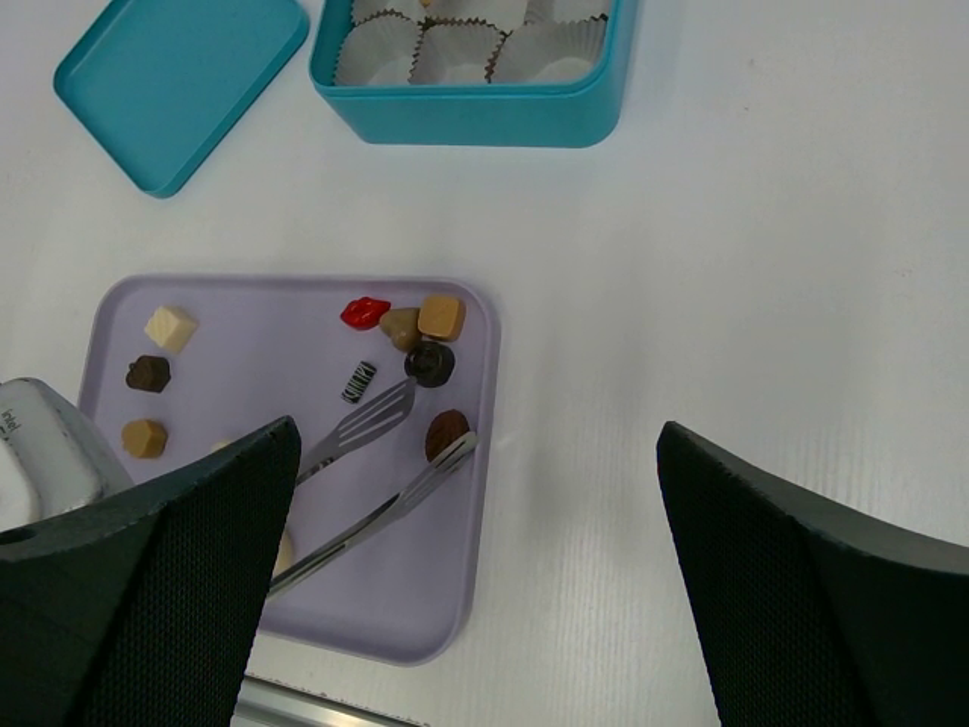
Question: If a wipe transition reveals the image starting from the left edge, is the gripper revealed before or after the cream cube at [170, 326]?
Answer: after

Question: Hit the lilac tray at [270, 355] sideways toward the farthest side edge of the frame. Which way is that, left or right?
Answer: right

Question: Going straight to the cream cube at [170, 326] from the tan cube at [442, 311], does the wrist move toward the image's left or right side?
Answer: left

